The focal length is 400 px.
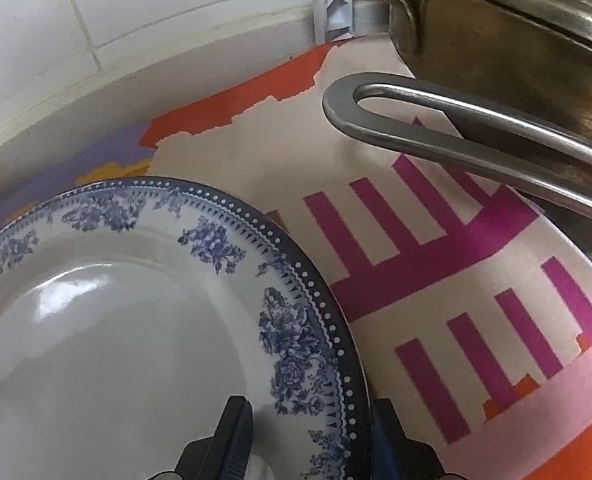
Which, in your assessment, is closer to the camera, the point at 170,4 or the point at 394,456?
the point at 394,456

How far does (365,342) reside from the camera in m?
0.13

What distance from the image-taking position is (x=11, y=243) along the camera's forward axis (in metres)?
0.15

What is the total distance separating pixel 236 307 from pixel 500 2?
0.408 ft

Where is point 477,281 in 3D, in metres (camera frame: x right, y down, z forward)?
(0.069, 0.014, 0.140)

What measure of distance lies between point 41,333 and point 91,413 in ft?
0.14

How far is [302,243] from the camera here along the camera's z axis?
15.8 cm

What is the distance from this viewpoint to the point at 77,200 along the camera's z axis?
6.19 inches

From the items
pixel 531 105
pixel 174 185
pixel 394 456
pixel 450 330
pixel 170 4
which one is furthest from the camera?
pixel 170 4

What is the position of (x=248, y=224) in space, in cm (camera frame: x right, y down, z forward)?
(-1.6, -0.6, 13.7)

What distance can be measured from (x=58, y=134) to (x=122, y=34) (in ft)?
0.21

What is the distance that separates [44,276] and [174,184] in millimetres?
69

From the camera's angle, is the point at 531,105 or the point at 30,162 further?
the point at 30,162

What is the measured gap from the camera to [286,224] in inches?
6.48

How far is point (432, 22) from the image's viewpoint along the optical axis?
0.387 ft

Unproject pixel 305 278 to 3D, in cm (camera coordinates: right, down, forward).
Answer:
(0.3, 1.2, 12.1)

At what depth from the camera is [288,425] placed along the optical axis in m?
0.10

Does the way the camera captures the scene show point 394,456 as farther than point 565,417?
No

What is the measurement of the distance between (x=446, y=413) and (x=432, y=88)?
0.10 m

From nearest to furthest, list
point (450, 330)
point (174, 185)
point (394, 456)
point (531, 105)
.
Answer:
point (394, 456) → point (531, 105) → point (450, 330) → point (174, 185)

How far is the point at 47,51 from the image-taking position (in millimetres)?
169

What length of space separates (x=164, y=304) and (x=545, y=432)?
0.14 metres

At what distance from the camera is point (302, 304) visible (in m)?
0.12
